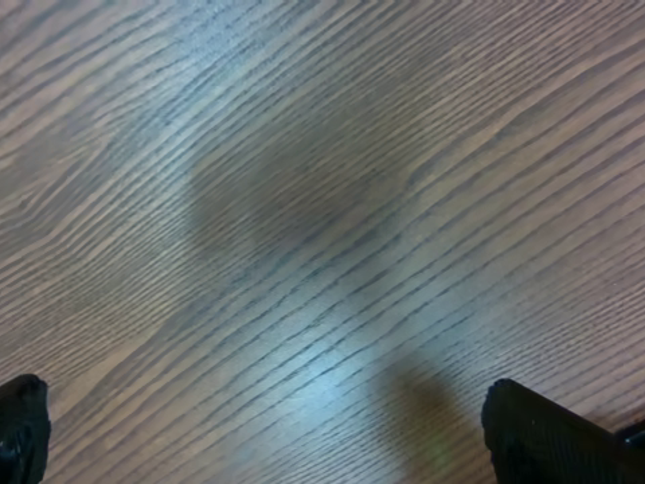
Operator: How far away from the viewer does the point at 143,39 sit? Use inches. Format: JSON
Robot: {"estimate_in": 7.3}
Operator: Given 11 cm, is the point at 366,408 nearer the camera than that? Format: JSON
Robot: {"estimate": false}
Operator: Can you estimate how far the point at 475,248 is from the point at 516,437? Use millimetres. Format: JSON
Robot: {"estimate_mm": 150}
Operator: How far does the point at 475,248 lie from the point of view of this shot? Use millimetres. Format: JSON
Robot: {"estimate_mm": 229}
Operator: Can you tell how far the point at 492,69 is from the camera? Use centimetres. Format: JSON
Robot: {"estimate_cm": 20.5}
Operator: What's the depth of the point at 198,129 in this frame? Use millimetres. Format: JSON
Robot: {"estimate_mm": 198}
